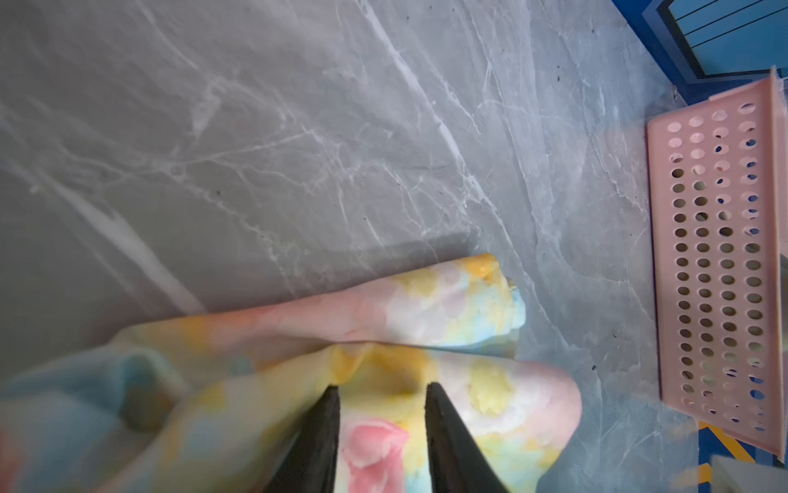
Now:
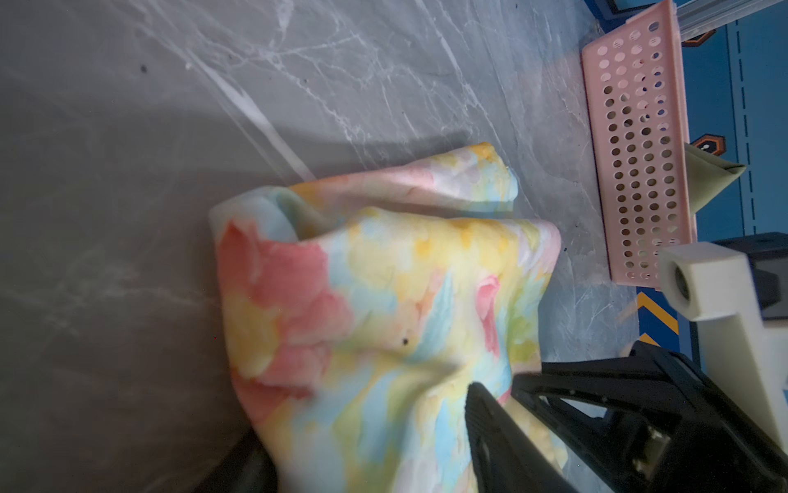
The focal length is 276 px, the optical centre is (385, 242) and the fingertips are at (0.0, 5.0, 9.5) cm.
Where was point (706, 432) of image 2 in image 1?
out of view
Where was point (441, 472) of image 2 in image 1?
out of view
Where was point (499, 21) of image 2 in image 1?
[530, 98]
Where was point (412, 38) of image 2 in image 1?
[396, 127]
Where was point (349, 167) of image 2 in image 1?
[267, 295]
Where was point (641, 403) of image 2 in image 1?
out of view
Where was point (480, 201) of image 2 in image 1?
[459, 340]
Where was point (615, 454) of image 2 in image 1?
out of view
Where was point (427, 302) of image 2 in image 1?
out of view
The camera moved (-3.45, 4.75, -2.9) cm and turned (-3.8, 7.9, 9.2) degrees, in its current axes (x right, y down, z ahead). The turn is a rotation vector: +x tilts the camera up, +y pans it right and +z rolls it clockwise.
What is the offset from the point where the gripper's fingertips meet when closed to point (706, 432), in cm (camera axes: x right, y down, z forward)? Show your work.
In image 1: out of view, so can't triangulate
Depth ≈ 13.2 cm
Right of the camera ≈ 15.4 cm
Down from the camera ≈ 8.5 cm
From the fingertips = (right, down, depth) - fingertips = (15.4, 8.5, 13.2) - (0.0, 5.0, 9.5) = (15.4, 3.5, 3.7) cm
If I closed now, would that point be between the fingertips? no
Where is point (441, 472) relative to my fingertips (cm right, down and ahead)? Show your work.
In image 1: out of view, so can't triangulate
Depth ≈ 9.5 cm
Right of the camera ≈ 1.9 cm
Down from the camera ≈ 7.4 cm
From the fingertips = (right, down, depth) - fingertips = (1.9, 7.4, 9.5) - (0.0, 5.0, 9.5) = (1.9, 2.4, 0.0) cm
If I closed now, would that point be between the fingertips? no
